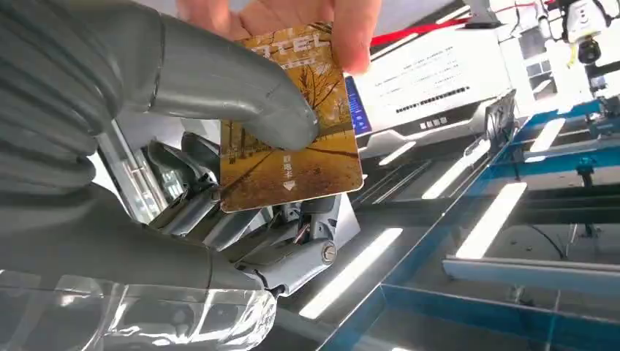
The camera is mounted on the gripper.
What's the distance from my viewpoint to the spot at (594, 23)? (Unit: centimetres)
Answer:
282.5 cm
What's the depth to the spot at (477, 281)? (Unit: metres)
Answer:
2.270 m
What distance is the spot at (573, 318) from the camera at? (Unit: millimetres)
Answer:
1621 mm
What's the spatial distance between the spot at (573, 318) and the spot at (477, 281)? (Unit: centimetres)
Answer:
66.7 cm
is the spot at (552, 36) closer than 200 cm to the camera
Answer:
No
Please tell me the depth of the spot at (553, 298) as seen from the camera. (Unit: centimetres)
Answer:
198.5 cm
